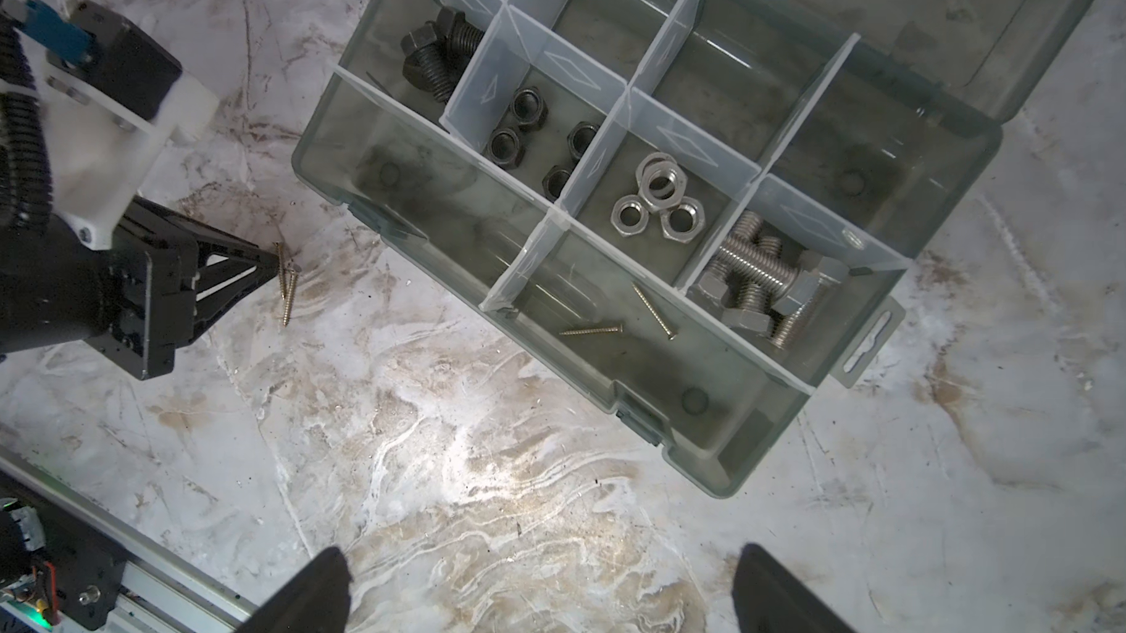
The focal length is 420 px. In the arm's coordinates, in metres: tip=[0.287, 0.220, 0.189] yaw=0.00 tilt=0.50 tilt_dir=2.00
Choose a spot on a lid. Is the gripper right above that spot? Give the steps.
Lid: at (977, 24)
Going straight down, the gripper lands at: (599, 411)
Offset right in the image ≈ 0.195 m
Offset up in the image ≈ 0.197 m
Image right, in the arm's axes = (cos(yaw), sin(yaw)) = (cos(0.00), sin(0.00)) = (1.000, 0.000)
Image up, in the arm's axes = (-sin(yaw), cos(yaw)) = (0.000, 1.000)
Move = offset right × image right + offset up × image up = 0.195 × (1.000, 0.000) + 0.197 × (0.000, 1.000) = (0.195, 0.197) m
Target = tip + move = (0.287, 0.220) + (0.195, 0.197) = (0.482, 0.417) m
Length of the move = √(0.195² + 0.197²) = 0.277 m
Lined up (within 0.02 m)? 0.277 ≥ 0.02, so no
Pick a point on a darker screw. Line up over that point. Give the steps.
Darker screw: at (421, 42)
Going straight down, the gripper lands at: (599, 411)
Offset right in the image ≈ -0.092 m
Offset up in the image ≈ 0.196 m
Image right, in the arm's axes = (cos(yaw), sin(yaw)) = (cos(0.00), sin(0.00)) = (1.000, 0.000)
Image up, in the arm's axes = (-sin(yaw), cos(yaw)) = (0.000, 1.000)
Move = offset right × image right + offset up × image up = -0.092 × (1.000, 0.000) + 0.196 × (0.000, 1.000) = (-0.092, 0.196) m
Target = tip + move = (0.287, 0.220) + (-0.092, 0.196) = (0.195, 0.416) m
Length of the move = √((-0.092)² + 0.196²) = 0.217 m
Lined up to begin with (within 0.02 m)? 0.217 ≥ 0.02, so no
